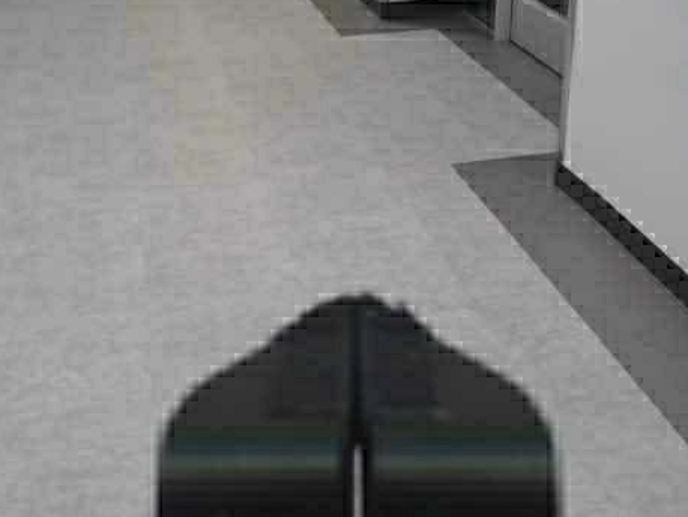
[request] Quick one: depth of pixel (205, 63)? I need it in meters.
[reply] It's roughly 4.49 m from the lens.
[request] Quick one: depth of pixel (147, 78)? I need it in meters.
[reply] It's roughly 4.32 m from the lens.
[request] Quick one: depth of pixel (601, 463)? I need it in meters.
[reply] It's roughly 1.93 m from the lens.
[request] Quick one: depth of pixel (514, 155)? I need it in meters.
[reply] It's roughly 3.39 m from the lens.
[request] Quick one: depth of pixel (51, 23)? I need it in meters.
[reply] It's roughly 5.29 m from the lens.
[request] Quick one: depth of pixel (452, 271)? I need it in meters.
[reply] It's roughly 2.65 m from the lens.
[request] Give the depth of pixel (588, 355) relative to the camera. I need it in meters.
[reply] 2.27 m, roughly.
